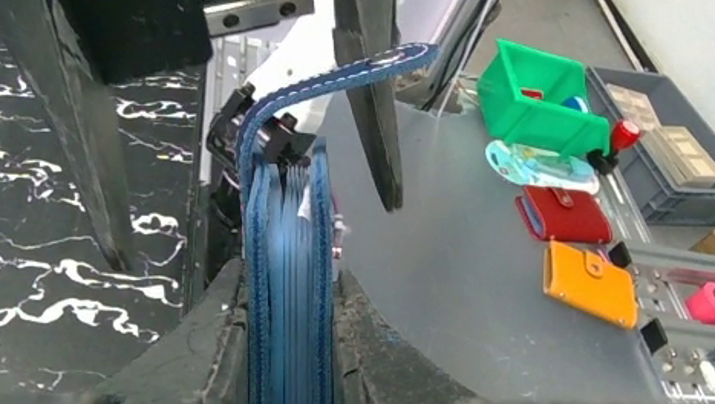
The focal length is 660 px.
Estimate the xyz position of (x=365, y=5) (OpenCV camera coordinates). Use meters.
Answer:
(0.002, -0.051, 0.172)

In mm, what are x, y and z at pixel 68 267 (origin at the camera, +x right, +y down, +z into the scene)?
(-254, 57, 561)

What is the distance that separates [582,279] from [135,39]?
0.681 meters

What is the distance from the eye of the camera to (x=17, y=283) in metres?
0.534

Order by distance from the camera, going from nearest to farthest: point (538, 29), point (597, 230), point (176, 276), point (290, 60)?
point (290, 60) → point (176, 276) → point (597, 230) → point (538, 29)

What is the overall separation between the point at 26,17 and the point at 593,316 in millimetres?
722

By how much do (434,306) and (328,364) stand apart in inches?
23.25

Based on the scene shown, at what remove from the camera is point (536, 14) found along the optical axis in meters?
3.250

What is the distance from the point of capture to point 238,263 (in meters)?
0.136

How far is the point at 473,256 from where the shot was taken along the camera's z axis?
29.83 inches

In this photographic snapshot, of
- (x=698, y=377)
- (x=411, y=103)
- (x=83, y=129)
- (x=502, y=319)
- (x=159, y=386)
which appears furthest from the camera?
(x=411, y=103)

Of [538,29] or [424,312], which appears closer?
[424,312]

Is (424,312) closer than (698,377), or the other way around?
(424,312)

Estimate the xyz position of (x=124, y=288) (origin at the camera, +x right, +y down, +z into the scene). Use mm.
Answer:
(-205, 76, 568)

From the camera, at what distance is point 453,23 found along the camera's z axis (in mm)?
861

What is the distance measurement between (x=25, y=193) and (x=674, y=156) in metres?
2.114

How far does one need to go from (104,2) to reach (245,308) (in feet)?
0.389

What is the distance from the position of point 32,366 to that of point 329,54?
0.341 meters

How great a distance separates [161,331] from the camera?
55.6cm

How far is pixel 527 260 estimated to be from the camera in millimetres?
786

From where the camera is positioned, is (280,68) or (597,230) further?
(597,230)

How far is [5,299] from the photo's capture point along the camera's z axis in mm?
521

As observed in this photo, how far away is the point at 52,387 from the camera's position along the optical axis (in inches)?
19.34
